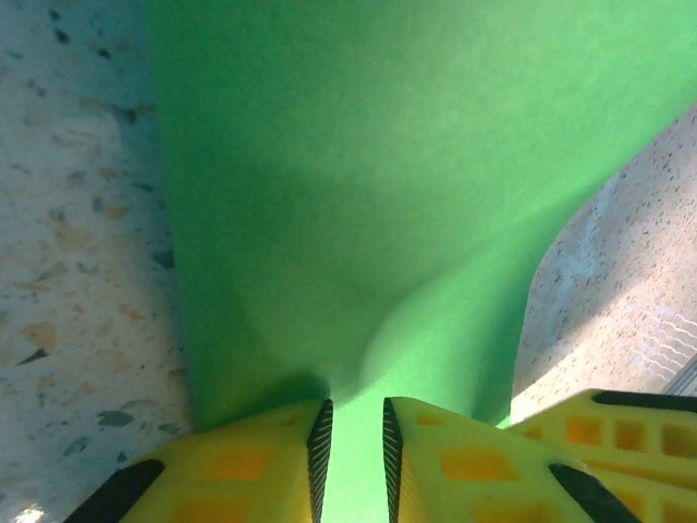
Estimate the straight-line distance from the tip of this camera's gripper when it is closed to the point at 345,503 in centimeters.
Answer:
3.8

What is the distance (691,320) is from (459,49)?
1.175 ft

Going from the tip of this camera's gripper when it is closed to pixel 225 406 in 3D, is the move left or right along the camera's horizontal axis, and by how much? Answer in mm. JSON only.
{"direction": "left", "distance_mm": 23}

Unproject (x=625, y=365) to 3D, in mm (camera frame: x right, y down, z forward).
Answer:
(166, 62, 251)

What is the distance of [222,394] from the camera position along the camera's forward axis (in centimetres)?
7.2

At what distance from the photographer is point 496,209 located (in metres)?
0.10

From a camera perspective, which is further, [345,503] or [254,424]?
[345,503]

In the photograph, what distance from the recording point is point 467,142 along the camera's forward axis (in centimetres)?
8.2

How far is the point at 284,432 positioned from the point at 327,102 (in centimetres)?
5.4

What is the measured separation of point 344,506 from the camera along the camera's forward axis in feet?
0.38

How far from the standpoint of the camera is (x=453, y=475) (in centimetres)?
6.4

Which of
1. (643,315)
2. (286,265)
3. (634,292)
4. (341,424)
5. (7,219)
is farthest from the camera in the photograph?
(643,315)

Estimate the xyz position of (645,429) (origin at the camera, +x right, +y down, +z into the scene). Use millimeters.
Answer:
(85, 48, 120)

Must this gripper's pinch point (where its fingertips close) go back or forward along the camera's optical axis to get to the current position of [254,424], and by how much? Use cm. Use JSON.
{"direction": "back", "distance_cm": 1.8}

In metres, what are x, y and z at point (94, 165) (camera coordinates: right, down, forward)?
(-0.029, -0.011, 0.048)

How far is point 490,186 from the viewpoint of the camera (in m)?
0.09

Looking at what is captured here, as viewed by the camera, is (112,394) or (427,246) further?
(427,246)

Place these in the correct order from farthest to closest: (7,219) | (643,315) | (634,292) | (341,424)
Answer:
1. (643,315)
2. (634,292)
3. (341,424)
4. (7,219)

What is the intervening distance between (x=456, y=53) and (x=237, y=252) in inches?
1.92

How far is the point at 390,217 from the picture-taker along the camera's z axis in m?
0.08

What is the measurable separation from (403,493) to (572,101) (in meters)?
0.09

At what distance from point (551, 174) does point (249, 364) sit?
84mm

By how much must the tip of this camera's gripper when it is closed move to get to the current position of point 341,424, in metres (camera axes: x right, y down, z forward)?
(-0.003, 0.004, 0.006)

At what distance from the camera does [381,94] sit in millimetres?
65

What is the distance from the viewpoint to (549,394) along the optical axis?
0.19 m

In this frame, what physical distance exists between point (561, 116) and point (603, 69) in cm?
1.7
